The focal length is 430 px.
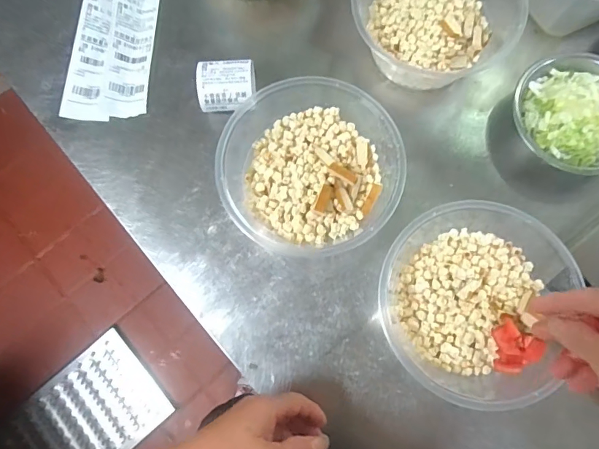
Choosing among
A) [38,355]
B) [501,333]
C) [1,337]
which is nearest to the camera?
[501,333]

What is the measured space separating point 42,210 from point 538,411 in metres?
1.292

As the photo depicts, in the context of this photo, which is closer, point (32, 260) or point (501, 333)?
point (501, 333)

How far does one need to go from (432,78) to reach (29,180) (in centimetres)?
121.1

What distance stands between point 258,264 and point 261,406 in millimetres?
148

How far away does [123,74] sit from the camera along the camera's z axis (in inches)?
19.38

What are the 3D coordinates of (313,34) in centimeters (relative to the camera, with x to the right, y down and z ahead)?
(1.8, -23.3, 52.8)

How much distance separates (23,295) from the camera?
1.205 m

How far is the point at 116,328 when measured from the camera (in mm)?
1185

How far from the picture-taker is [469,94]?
0.492 m

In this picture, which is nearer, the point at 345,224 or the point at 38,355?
the point at 345,224

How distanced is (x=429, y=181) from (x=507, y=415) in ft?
0.781

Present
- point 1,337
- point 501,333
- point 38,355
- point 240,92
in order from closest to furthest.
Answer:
point 501,333, point 240,92, point 38,355, point 1,337

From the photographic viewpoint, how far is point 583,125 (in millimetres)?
426

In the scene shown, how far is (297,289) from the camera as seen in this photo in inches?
17.28

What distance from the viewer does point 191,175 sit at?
1.535 ft

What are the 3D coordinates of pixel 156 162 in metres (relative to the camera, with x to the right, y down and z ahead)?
(-0.156, -0.067, 0.470)

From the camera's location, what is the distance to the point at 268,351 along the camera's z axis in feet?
1.403

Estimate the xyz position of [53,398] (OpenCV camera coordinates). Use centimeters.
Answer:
(-65.5, 46.2, 114.6)

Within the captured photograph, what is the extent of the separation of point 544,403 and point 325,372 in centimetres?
20.7

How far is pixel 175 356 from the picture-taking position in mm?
1145

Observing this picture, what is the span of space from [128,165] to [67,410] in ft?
3.220

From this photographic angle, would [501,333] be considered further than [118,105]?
No
